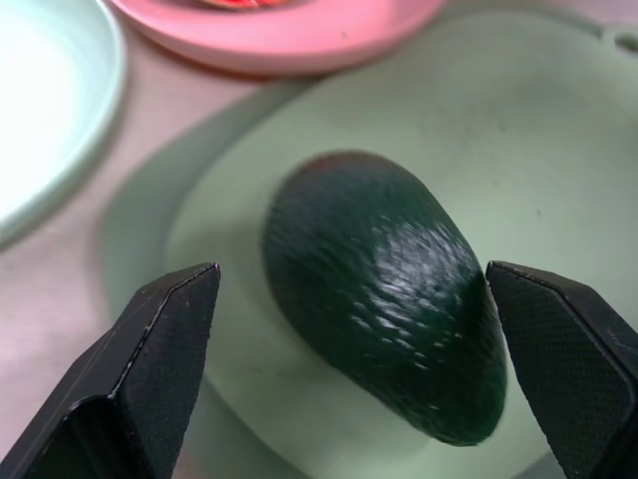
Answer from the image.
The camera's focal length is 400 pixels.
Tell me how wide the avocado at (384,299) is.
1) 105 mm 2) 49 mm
2
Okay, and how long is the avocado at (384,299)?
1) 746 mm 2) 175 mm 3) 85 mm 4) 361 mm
3
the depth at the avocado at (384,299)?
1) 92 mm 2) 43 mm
1
